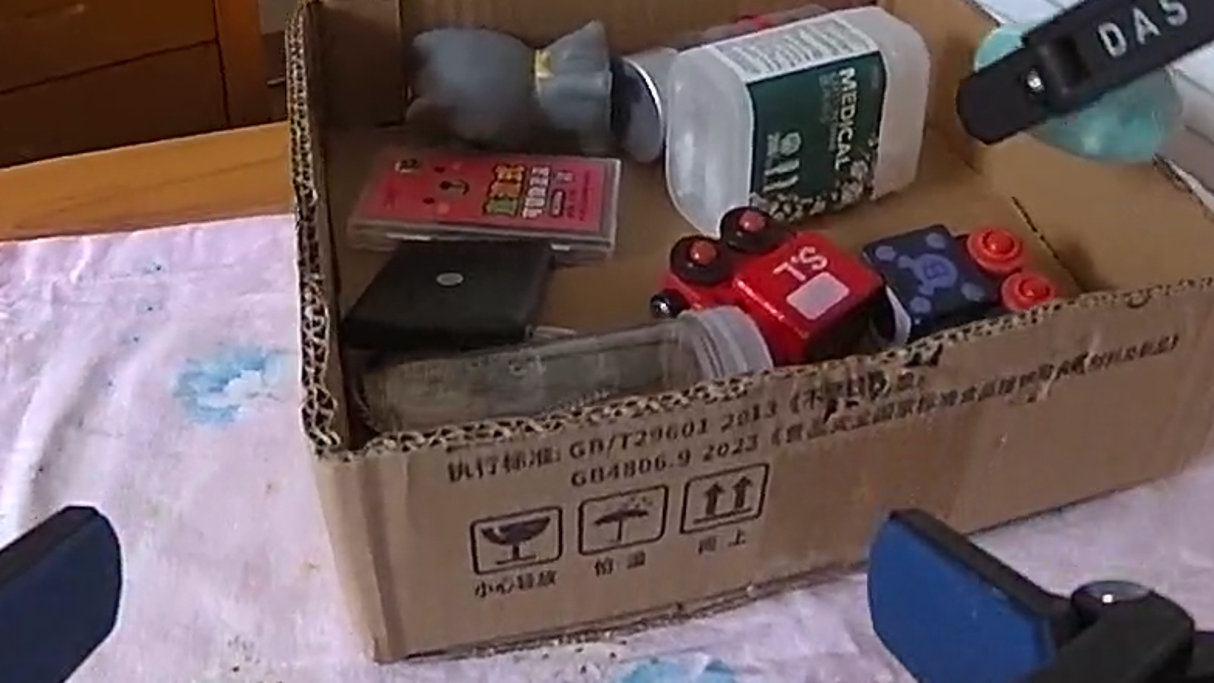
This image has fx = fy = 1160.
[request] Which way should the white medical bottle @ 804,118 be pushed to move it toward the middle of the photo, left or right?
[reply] Left.
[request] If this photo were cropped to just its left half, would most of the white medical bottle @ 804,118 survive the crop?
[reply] No.
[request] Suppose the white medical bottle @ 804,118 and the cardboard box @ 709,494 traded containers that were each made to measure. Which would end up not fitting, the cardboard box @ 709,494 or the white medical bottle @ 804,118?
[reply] The cardboard box.
